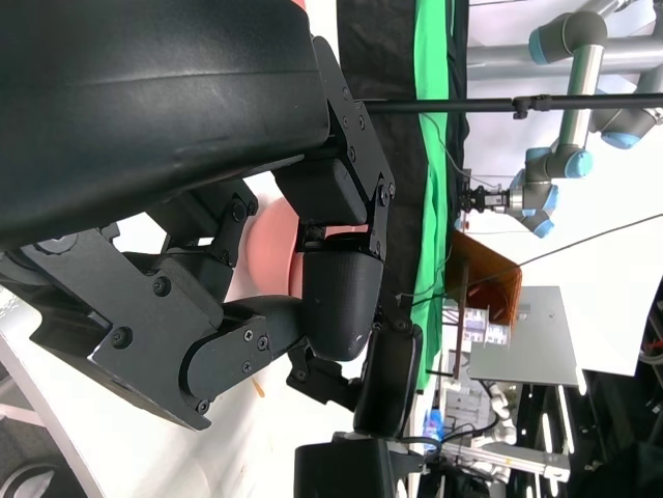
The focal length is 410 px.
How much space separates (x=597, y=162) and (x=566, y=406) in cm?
408.6

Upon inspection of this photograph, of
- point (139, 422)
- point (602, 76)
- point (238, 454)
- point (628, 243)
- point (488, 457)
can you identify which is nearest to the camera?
point (139, 422)

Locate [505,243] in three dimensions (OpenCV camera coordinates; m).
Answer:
(0.829, -0.029, 2.024)

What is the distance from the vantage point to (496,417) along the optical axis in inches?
98.48

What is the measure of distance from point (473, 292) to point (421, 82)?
0.63m

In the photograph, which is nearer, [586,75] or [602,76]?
[586,75]

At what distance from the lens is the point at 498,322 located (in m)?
1.04

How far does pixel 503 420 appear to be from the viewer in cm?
245.6

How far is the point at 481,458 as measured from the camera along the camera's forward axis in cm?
246.8

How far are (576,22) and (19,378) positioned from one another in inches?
57.55

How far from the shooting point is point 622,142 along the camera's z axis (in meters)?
1.49

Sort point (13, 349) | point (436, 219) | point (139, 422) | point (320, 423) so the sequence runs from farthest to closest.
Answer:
point (436, 219) > point (320, 423) > point (139, 422) > point (13, 349)

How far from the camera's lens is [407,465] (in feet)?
0.94

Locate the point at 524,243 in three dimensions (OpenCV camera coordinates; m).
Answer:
(0.919, -0.029, 2.005)

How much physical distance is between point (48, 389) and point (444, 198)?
38.66 inches

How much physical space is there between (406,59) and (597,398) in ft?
17.36

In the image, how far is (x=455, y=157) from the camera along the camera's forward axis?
1.17m

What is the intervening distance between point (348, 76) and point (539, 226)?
38.34 inches

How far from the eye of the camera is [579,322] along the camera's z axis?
83.41 inches

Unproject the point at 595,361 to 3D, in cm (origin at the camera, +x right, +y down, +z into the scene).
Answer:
(139.3, 60.7, 219.7)

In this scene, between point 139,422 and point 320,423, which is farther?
point 320,423

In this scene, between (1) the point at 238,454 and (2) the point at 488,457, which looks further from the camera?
(2) the point at 488,457

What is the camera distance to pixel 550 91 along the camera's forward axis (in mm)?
1659
